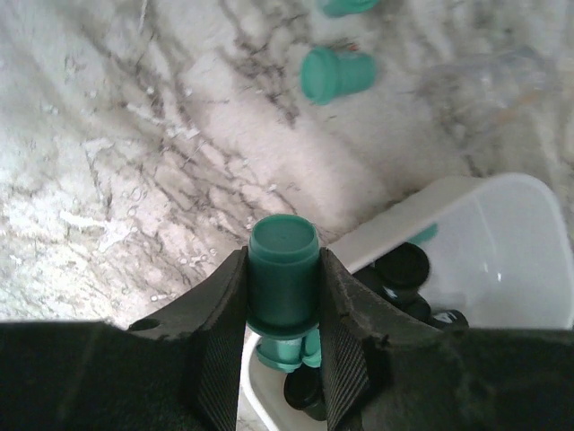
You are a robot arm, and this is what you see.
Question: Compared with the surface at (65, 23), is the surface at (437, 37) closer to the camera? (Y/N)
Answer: N

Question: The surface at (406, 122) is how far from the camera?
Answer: It's 0.270 meters away.

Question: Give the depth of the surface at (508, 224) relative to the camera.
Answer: Its depth is about 0.287 meters.

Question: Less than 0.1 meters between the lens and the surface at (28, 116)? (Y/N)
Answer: N

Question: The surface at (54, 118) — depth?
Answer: I'd say 0.221 meters.

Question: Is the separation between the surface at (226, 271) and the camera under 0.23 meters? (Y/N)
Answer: Y

